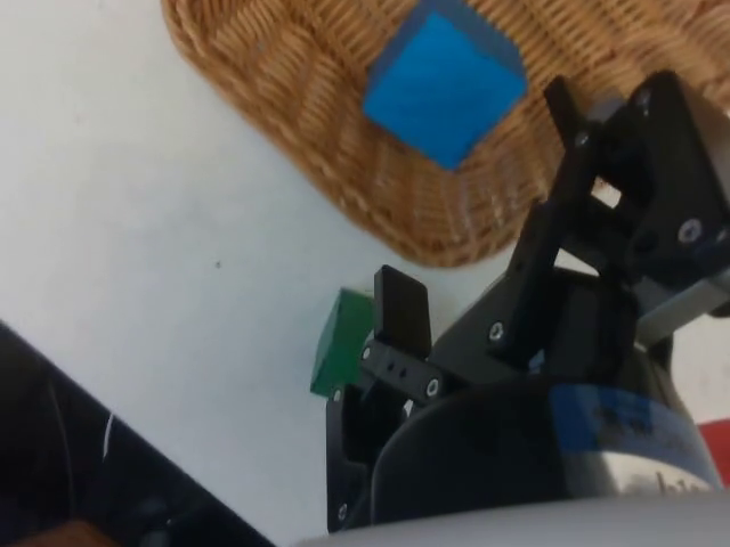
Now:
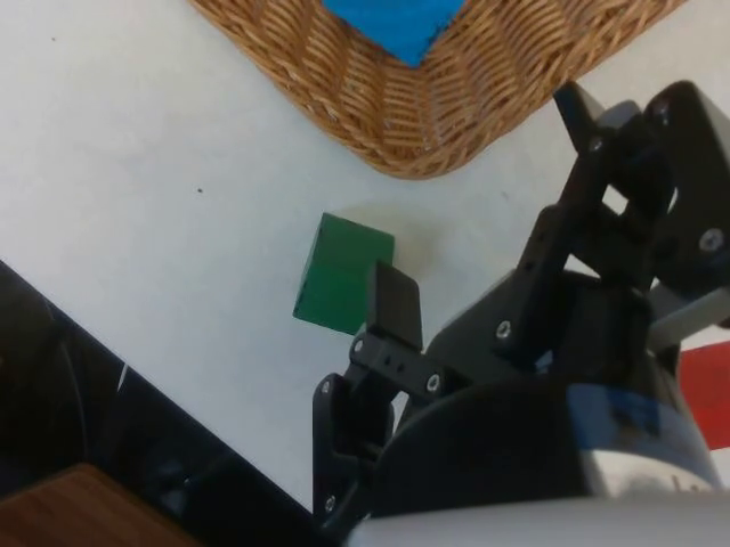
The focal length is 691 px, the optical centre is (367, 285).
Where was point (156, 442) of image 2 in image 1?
[140, 484]
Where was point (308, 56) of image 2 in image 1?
[341, 152]
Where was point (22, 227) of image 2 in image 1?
[32, 297]
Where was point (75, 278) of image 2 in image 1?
[84, 348]
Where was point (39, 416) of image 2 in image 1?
[23, 461]
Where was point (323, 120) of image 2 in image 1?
[353, 211]
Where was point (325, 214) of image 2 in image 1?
[343, 290]
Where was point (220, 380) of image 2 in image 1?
[226, 448]
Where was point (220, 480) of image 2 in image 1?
[204, 522]
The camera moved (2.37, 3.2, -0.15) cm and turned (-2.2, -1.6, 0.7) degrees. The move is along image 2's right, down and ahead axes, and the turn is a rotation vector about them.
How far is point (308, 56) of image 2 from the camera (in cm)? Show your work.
Match in image 1: (341, 152)
Lens distortion: small
With the camera's turn undone = (341, 152) rotated by (2.2, 1.6, -0.7) degrees = (358, 125)
Shift in y = 125 - 56 = 69 px
Pixels from centre = 125 - 285 = -160 px
Depth = (focal length * move down - pixels from centre * move ahead) / shift = (691 * 3.2 - (-160) * (-0.15)) / 69 = (2211.2 - 24) / 69 = 2187.2 / 69 = 31.7 cm
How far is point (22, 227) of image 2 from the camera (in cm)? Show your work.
Match in image 1: (32, 297)
Lens distortion: small
With the camera's turn undone = (32, 297) rotated by (2.2, 1.6, -0.7) degrees = (56, 274)
Shift in y = 274 - 227 = 47 px
Pixels from centre = 274 - 285 = -11 px
Depth = (focal length * move down - pixels from centre * move ahead) / shift = (691 * 3.2 - (-11) * (-0.15)) / 47 = (2211.2 - 1.65) / 47 = 2209.55 / 47 = 47.0 cm
